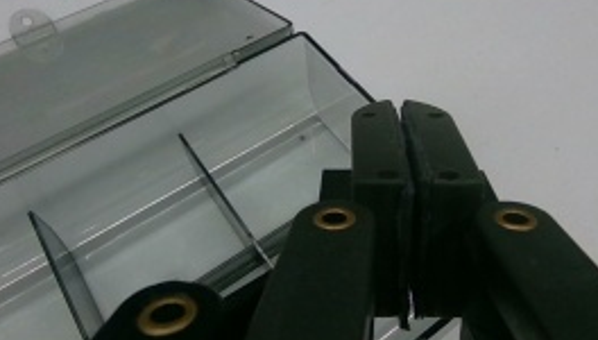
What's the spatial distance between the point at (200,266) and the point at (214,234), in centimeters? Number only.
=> 1.4
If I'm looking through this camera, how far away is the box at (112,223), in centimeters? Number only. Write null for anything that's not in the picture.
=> 21.1
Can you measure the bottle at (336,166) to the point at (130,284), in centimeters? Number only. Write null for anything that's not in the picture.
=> null
